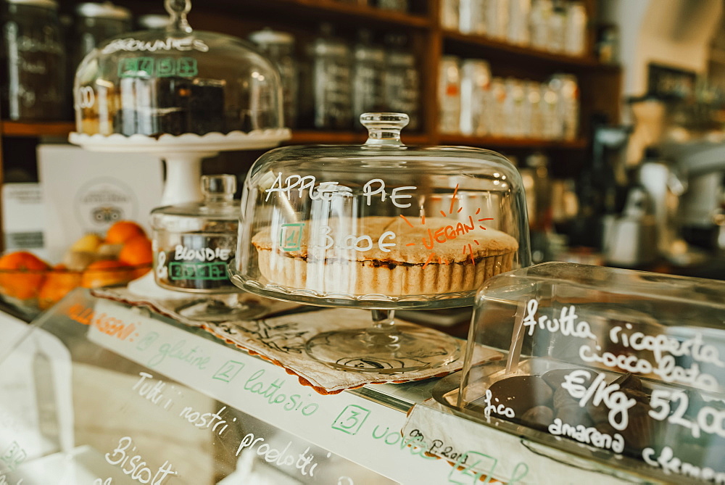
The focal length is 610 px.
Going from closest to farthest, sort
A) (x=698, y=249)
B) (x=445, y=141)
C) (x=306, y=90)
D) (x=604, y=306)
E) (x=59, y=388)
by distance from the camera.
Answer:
1. (x=604, y=306)
2. (x=59, y=388)
3. (x=306, y=90)
4. (x=445, y=141)
5. (x=698, y=249)

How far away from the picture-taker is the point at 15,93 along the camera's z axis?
1379 mm

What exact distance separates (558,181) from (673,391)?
9.09 ft

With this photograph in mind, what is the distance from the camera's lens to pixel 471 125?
2404 mm

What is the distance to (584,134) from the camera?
3.35m

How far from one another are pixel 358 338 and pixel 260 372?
5.1 inches

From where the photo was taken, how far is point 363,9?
1931mm

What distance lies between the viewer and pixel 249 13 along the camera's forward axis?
6.36 ft

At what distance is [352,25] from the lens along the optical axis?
7.04 ft

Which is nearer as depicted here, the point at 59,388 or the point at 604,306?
the point at 604,306

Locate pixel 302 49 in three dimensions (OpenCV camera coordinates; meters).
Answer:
(-0.21, -0.67, 2.14)

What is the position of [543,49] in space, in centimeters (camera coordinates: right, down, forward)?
(80, -86, 273)

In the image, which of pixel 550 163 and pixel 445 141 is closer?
pixel 445 141

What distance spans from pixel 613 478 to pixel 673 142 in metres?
2.84

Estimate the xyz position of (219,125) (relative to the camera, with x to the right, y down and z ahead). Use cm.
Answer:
(-22, -18, 94)

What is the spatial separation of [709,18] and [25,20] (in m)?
3.39

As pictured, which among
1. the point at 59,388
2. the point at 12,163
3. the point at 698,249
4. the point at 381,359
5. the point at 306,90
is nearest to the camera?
the point at 381,359

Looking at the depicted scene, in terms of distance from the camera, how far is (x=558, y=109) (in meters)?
2.89

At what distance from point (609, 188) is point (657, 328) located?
2524mm

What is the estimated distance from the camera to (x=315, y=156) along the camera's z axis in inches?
25.3

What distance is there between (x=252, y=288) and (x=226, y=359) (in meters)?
0.12

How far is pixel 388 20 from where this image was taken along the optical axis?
2049 mm
